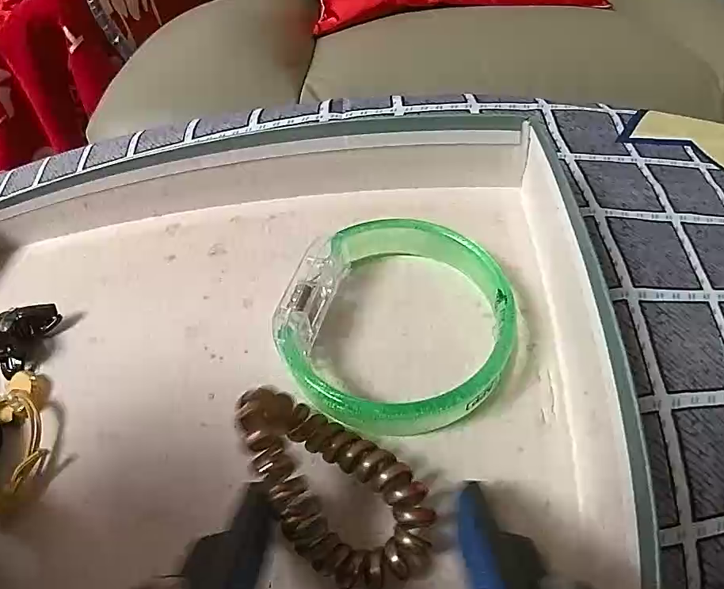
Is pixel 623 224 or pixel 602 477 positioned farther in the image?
pixel 623 224

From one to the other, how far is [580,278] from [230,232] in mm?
135

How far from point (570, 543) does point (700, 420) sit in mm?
63

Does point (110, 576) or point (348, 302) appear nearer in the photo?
point (110, 576)

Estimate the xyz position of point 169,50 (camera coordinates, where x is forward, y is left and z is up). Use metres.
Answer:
(0.517, 0.231, 0.310)

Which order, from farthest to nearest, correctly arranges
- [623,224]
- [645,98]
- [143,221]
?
[645,98]
[143,221]
[623,224]

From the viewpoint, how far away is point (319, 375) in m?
0.149

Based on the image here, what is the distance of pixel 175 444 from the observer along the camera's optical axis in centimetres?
14.0

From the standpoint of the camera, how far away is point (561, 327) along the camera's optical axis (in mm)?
149

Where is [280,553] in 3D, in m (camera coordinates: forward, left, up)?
(0.117, 0.022, -0.069)

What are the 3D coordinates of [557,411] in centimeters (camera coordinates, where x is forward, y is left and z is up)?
(13.4, -5.9, -3.4)

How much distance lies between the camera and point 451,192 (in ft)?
0.635

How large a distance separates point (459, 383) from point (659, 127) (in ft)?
0.657

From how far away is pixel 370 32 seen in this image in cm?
55.0

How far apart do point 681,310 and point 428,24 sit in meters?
0.506

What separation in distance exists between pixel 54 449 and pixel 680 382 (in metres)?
0.219

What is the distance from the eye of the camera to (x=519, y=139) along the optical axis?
0.174m

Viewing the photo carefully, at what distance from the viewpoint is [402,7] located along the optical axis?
1.838 ft

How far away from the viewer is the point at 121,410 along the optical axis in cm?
15.0

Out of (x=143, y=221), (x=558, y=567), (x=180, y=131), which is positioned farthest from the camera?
(x=180, y=131)

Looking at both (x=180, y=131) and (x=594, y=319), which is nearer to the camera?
(x=594, y=319)

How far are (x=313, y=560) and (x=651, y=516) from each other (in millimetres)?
85

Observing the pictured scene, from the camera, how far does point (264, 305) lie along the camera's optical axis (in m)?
0.169
